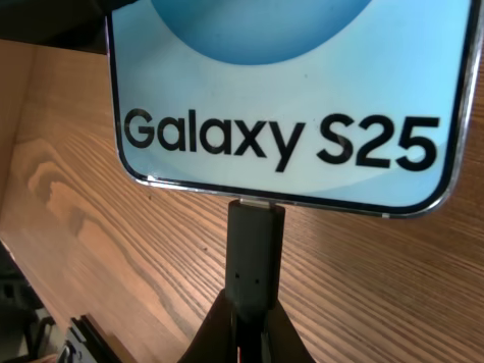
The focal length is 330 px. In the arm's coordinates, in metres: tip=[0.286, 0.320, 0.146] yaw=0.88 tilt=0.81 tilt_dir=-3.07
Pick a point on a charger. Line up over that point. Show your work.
Charger: pixel (254, 266)
Going straight down, the gripper lands at: (385, 258)
Gap right in the image ≈ 0.015 m, after correcting for the viewing angle (in raw pixels, the point is left of the landing spot)
Gap up in the image ≈ 0.014 m, after correcting for the viewing angle (in raw pixels, the point is below the landing spot)
Image right, in the arm's axes = (cos(yaw), sin(yaw)) = (cos(0.88), sin(0.88)) = (0.637, 0.771)
Image up, in the arm's axes = (-sin(yaw), cos(yaw)) = (-0.771, 0.637)
Move = gap right × image right + gap up × image up = 0.015 × (0.637, 0.771) + 0.014 × (-0.771, 0.637) = (-0.001, 0.020) m
New position = tip + move = (0.286, 0.320) + (-0.001, 0.020) = (0.285, 0.340) m
Distance to move = √((-0.001)² + 0.020²) = 0.02002 m
Already lined up (within 0.02 m)? 0.02002 ≥ 0.02, so no
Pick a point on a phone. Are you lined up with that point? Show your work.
Phone: pixel (292, 92)
Going straight down, the gripper lands at: (385, 258)
Gap right in the image ≈ 0.031 m, after correcting for the viewing angle (in raw pixels, the point is left of the landing spot)
Gap up in the image ≈ 0.047 m
Image right, in the arm's axes = (cos(yaw), sin(yaw)) = (cos(0.88), sin(0.88)) = (0.637, 0.771)
Image up, in the arm's axes = (-sin(yaw), cos(yaw)) = (-0.771, 0.637)
Move = gap right × image right + gap up × image up = 0.031 × (0.637, 0.771) + 0.047 × (-0.771, 0.637) = (-0.016, 0.054) m
New position = tip + move = (0.286, 0.320) + (-0.016, 0.054) = (0.270, 0.374) m
Distance to move = √((-0.016)² + 0.054²) = 0.056 m
Lined up (within 0.02 m)? 0.056 ≥ 0.02, so no
